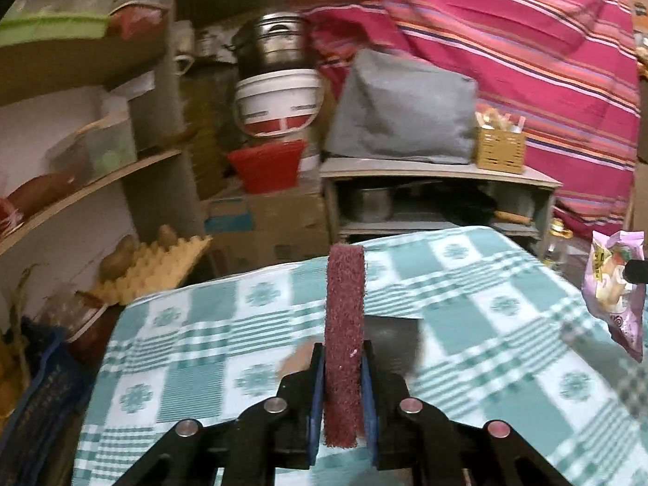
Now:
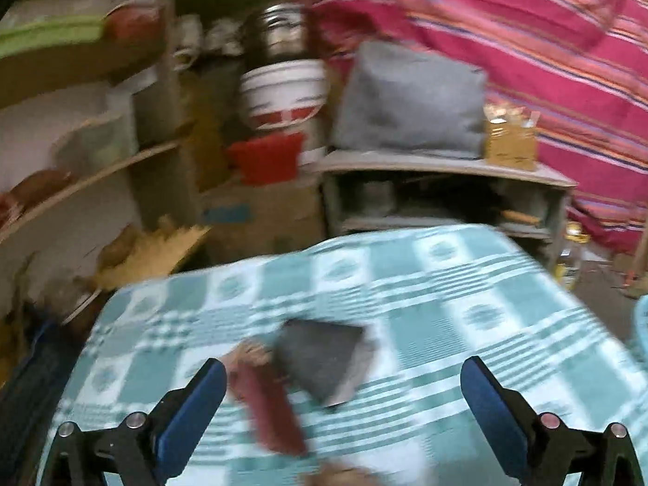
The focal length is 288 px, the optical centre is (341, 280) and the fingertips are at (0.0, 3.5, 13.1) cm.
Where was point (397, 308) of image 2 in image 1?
[430, 303]
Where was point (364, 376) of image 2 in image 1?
[418, 364]
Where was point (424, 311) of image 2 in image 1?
[454, 305]
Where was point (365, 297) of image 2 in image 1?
[398, 296]
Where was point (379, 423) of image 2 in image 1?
[443, 403]
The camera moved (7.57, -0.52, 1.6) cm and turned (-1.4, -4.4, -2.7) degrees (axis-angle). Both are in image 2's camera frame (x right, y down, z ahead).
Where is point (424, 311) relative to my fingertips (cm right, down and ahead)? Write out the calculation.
In image 1: (454, 305)
Lens distortion: too large to triangulate
Estimated depth ~ 32.7 cm
Right of the camera ~ 9.7 cm
Down from the camera ~ 3.7 cm
Offset = (right, down, depth) - fingertips = (9.7, 3.7, 32.7) - (0.0, 3.5, 13.1) = (9.7, 0.2, 19.6) cm
Between the fingers? no
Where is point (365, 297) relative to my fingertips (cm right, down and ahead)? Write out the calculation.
In image 1: (398, 296)
Lens distortion: small
Corrected for the turn = (398, 296) rotated by (1.4, 4.4, 2.7) degrees = (421, 292)
Parallax in x = 421 - 365 = 56 px
Pixels from centre = 421 - 341 = 80 px
Depth = (focal length * move right - pixels from centre * move ahead) / parallax = (288 * 7.57 - 80 * 1.6) / 56 = (2180.16 - 128) / 56 = 2052.16 / 56 = 36.6 cm
Right of the camera = (x - centre x) * depth / focal length = (365 - 341) * 36.6 / 288 = 3.1 cm
Down from the camera = (y - centre y) * depth / focal length = (297 - 280) * 36.6 / 288 = 2.2 cm
Offset = (right, down, depth) - fingertips = (3.1, 2.2, 36.6) - (0.0, 3.5, 13.1) = (3.1, -1.3, 23.5) cm
Between the fingers? no
